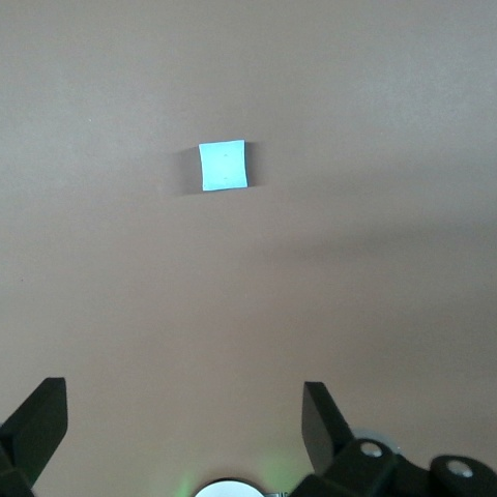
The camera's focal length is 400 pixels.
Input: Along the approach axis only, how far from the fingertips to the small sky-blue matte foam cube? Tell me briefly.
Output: Looks like 377 millimetres.
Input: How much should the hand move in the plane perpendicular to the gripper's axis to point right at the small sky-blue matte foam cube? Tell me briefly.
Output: Go 25 millimetres right and 154 millimetres up.
